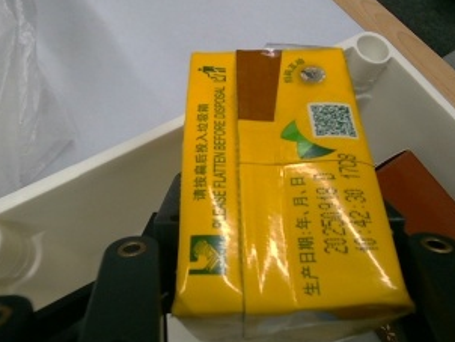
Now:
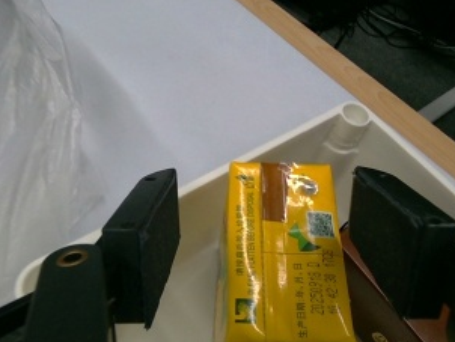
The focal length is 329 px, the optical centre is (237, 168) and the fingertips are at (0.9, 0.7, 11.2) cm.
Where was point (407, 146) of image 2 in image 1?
[432, 91]
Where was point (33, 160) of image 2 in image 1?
out of view
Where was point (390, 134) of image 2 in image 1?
[413, 75]
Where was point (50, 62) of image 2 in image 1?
out of view
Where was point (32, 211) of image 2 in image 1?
out of view
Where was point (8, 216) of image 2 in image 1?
out of view
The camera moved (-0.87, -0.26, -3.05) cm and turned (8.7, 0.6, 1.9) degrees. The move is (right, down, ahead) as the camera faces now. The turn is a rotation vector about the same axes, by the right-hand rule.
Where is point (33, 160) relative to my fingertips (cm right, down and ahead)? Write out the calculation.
Match in image 1: out of view, so can't triangulate
Depth by eye ≈ 15.4 cm
Right of the camera = (x - centre x) · depth / focal length = (33 - 237) · 15.4 / 329 = -9.5 cm
Down from the camera = (y - centre y) · depth / focal length = (160 - 168) · 15.4 / 329 = -0.4 cm
From the fingertips = (right, down, depth) - fingertips = (-9.5, -0.4, 15.4) - (0.9, 0.7, 11.2) = (-10.4, -1.1, 4.2) cm
Between the fingers? no
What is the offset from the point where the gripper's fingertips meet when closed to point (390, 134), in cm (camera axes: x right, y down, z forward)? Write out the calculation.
Match in image 1: (413, 75)
Lens distortion: small
Without the rotation = (413, 75) rotated by (-8.7, -0.6, -1.9) degrees = (401, 122)
Disparity in y = 122 - 134 = -12 px
Pixels from centre = 122 - 168 = -46 px
Depth = (focal length · move down - pixels from centre · move ahead) / disparity = (329 · (-0.26) - (-46) · (-3.05)) / (-12) = (-85.54 - 140.3) / (-12) = -225.84 / (-12) = 18.8 cm
Right of the camera = (x - centre x) · depth / focal length = (390 - 237) · 18.8 / 329 = 8.7 cm
Down from the camera = (y - centre y) · depth / focal length = (134 - 168) · 18.8 / 329 = -1.9 cm
From the fingertips = (right, down, depth) - fingertips = (8.7, -1.9, 18.8) - (0.9, 0.7, 11.2) = (7.8, -2.6, 7.6) cm
Between the fingers? no
